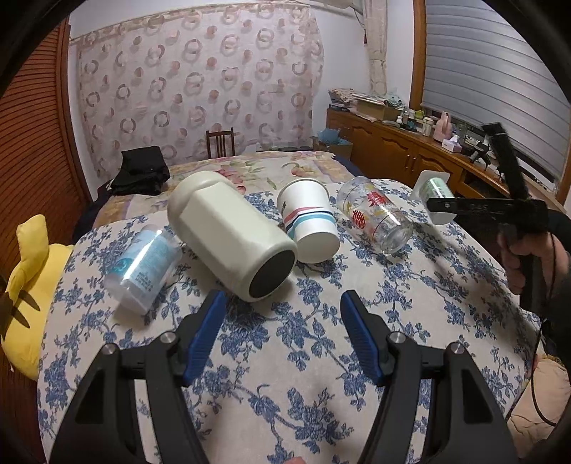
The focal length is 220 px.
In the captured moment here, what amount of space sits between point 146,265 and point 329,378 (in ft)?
0.603

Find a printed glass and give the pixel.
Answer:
(375,218)

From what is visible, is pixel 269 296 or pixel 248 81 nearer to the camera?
pixel 269 296

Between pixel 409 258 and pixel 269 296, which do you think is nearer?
pixel 269 296

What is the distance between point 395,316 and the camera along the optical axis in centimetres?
19.0

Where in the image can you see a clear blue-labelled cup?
(143, 268)

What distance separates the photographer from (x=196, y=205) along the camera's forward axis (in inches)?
7.66

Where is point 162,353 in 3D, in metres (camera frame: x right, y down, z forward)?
(-0.044, 0.042, 0.062)

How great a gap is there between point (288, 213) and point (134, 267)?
170mm

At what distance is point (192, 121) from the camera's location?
1571mm

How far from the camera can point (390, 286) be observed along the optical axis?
0.220m

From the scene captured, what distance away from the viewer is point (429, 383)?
128 millimetres

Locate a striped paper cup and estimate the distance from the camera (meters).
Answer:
[309,225], 0.217 meters

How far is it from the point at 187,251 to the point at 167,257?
0.190ft

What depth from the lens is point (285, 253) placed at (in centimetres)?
18.3

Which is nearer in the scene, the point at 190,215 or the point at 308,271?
the point at 190,215

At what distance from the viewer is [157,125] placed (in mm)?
1457

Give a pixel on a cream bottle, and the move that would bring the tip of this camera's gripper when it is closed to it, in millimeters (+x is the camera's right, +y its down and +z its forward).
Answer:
[228, 236], offset (-44, -36, 42)

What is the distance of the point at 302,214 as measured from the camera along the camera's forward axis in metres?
0.227

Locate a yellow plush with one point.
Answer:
(25, 286)

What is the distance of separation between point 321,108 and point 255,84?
71.4 cm

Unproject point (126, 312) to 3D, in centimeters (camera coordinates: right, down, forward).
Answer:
(-16.4, 7.8, 17.6)
